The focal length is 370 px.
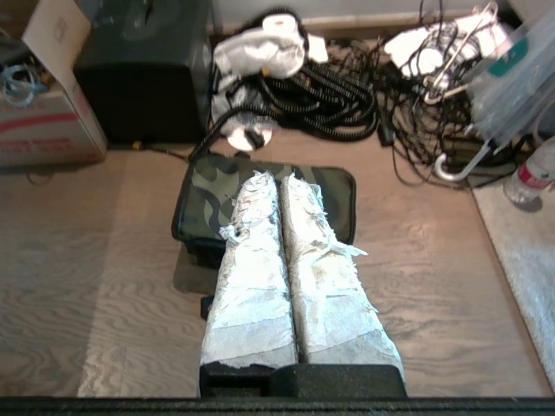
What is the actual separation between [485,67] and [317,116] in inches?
14.48

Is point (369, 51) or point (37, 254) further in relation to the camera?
point (369, 51)

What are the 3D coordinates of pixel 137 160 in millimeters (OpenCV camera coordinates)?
(-356, -119, 923)

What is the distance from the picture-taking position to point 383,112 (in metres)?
0.994

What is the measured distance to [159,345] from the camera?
69.5cm

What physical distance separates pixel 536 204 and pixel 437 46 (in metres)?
0.480

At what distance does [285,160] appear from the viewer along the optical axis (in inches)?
36.29

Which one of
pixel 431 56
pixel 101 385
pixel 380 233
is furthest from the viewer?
pixel 431 56

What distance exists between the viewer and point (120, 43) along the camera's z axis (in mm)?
774

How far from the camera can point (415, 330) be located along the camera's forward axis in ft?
2.371

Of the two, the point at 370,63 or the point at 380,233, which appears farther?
the point at 370,63

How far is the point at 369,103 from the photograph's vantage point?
0.972 meters

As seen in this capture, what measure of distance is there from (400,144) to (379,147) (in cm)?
5.2

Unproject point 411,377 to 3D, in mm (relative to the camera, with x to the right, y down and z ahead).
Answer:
(236, 301, 681)

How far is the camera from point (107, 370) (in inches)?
26.34

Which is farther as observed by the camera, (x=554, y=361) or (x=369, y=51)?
(x=369, y=51)

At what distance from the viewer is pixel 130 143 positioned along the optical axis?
94.7cm

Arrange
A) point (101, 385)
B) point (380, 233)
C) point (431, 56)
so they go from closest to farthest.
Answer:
1. point (101, 385)
2. point (380, 233)
3. point (431, 56)

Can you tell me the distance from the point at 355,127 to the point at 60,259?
771mm

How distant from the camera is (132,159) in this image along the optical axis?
92.5 cm

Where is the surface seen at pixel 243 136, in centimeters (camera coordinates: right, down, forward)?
(-8.8, -18.3, 96.0)

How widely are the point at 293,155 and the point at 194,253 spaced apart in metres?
0.369

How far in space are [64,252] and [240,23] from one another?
0.799 metres
